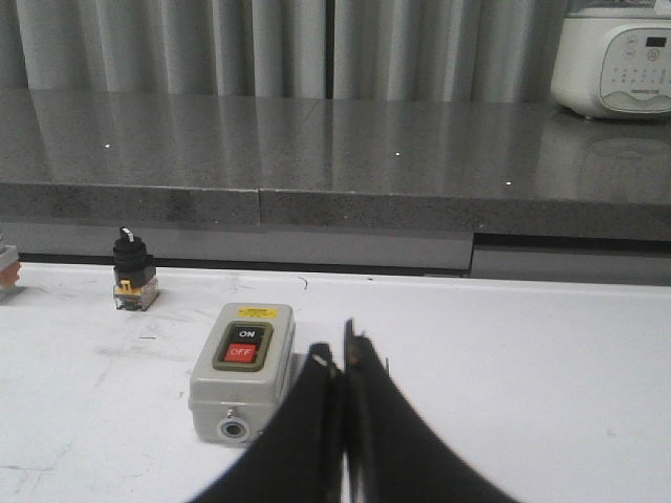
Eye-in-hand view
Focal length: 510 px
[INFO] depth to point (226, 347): 347 mm.
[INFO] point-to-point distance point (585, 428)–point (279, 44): 947 mm.
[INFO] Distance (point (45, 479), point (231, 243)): 293 mm.
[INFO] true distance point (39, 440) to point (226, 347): 134 mm.
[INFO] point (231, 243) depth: 561 mm.
